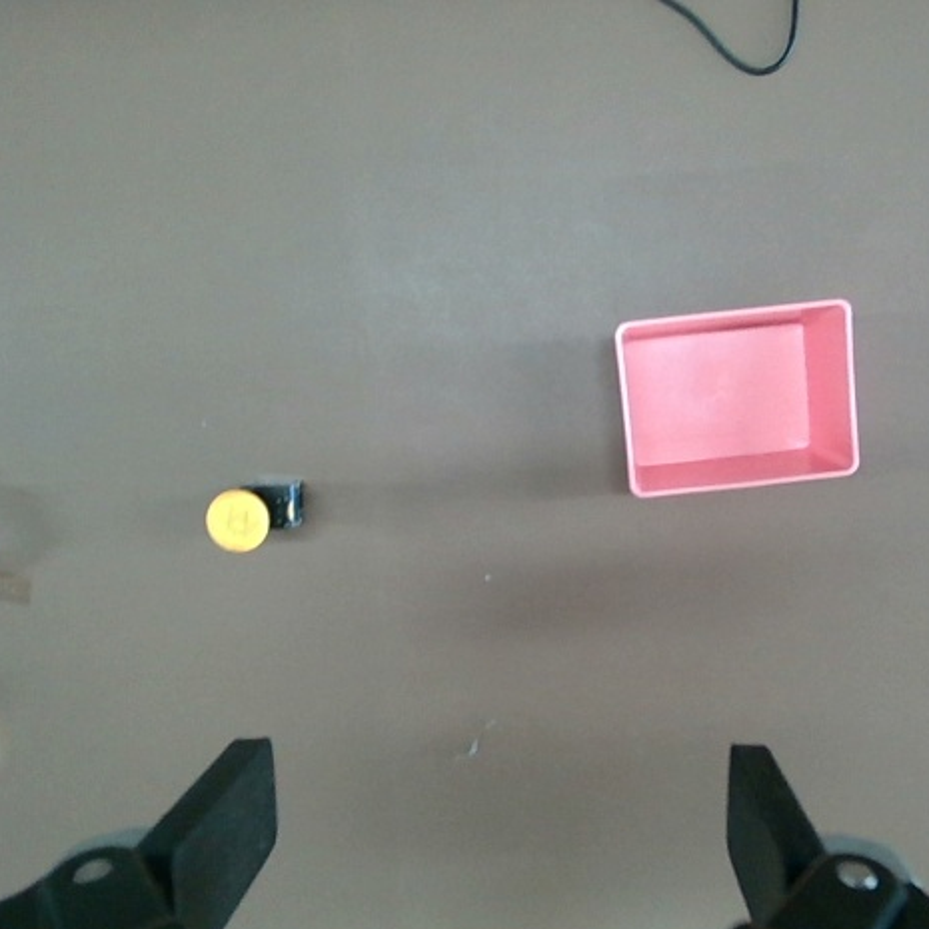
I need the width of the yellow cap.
Around 0.039 m
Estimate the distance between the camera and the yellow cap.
Around 0.481 m
